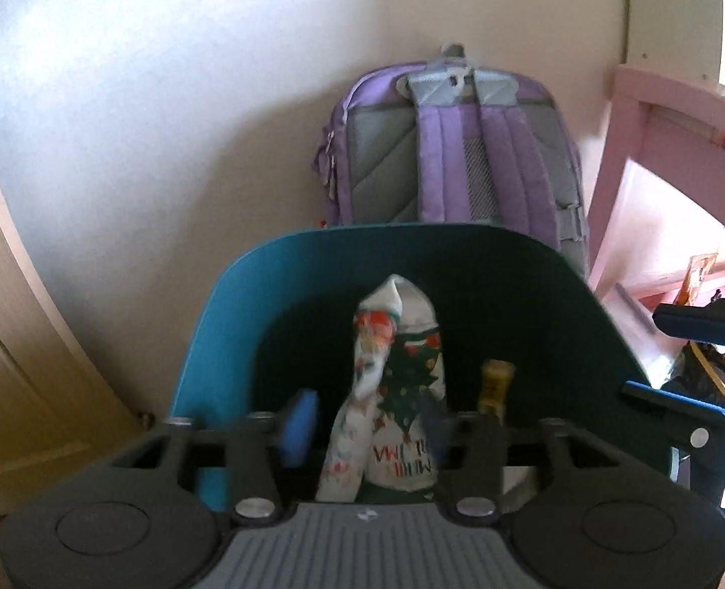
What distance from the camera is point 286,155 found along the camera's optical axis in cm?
47.9

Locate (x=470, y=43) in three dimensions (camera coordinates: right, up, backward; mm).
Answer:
(146, 344, -412)

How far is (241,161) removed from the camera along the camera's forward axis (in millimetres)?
471

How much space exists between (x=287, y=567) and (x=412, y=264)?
24.7cm

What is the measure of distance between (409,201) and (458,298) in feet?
0.51

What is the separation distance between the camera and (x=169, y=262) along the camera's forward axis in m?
0.54

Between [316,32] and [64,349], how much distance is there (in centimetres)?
60.7

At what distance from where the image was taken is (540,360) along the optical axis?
244 millimetres

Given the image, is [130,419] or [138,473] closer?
[138,473]

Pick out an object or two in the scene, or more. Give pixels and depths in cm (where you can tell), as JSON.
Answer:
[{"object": "dark wrapper", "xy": [721, 379]}, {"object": "purple backpack", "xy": [450, 148], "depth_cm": 38.2}, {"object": "wooden door", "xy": [19, 348]}, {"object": "teal bin", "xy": [229, 324], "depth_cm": 21.8}]

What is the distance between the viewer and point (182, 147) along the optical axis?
0.44m

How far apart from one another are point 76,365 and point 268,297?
19.82 inches

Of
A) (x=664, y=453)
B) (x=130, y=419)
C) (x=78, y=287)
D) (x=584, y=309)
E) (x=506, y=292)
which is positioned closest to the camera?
(x=664, y=453)

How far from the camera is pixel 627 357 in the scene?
0.507ft

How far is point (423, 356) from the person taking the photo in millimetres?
276

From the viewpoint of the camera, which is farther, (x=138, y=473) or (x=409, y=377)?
(x=409, y=377)

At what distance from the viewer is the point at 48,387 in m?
0.49

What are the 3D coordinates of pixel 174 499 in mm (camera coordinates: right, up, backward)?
(-36, -39, -58)
